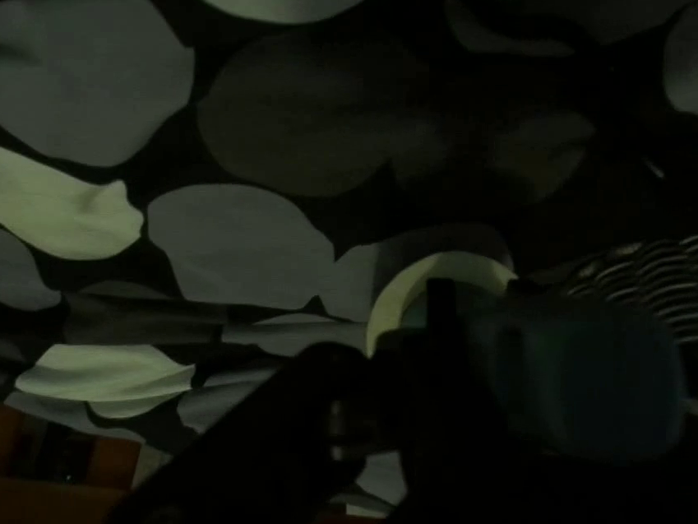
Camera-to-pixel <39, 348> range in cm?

Approx. 38.4 cm.

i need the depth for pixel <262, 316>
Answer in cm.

Approx. 33.9 cm.

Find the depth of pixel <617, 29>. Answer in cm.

Approx. 20.1 cm.

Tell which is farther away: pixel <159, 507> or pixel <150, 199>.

Pixel <150, 199>.

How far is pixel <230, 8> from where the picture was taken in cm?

Approx. 19.2 cm.

